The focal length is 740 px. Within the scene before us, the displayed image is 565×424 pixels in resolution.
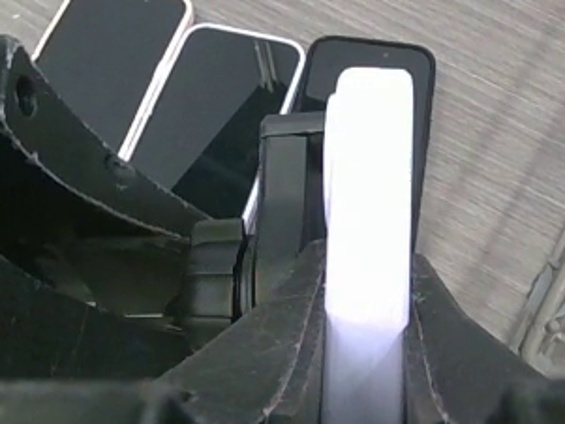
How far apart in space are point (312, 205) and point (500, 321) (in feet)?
0.762

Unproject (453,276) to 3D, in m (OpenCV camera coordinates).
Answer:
(0.087, 0.033, 0.369)

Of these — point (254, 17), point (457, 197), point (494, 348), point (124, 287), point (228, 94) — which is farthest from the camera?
point (254, 17)

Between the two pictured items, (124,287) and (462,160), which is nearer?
(124,287)

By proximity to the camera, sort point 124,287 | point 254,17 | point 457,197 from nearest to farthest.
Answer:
1. point 124,287
2. point 457,197
3. point 254,17

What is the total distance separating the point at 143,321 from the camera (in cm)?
16.6

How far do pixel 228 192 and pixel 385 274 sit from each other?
28.7 cm

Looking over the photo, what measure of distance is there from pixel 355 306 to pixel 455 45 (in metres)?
0.357

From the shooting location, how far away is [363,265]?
0.106 meters

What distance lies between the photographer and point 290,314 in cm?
10.5

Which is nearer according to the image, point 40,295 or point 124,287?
point 40,295

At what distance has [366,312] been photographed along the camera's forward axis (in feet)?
0.340

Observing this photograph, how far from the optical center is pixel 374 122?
0.371ft

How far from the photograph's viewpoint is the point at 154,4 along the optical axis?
44.4 centimetres

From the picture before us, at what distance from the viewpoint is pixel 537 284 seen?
355 mm

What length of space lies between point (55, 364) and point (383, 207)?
0.230 feet

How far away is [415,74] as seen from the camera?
1.349 feet

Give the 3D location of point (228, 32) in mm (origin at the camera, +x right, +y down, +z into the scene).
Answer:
(-31, -105, 432)

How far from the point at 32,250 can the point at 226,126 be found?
0.239 metres

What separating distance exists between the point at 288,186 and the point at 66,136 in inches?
1.82

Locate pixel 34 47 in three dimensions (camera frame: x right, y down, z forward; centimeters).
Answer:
(-14.5, -9.8, 45.1)

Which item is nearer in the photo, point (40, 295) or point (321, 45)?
point (40, 295)

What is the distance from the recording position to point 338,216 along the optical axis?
0.109 m
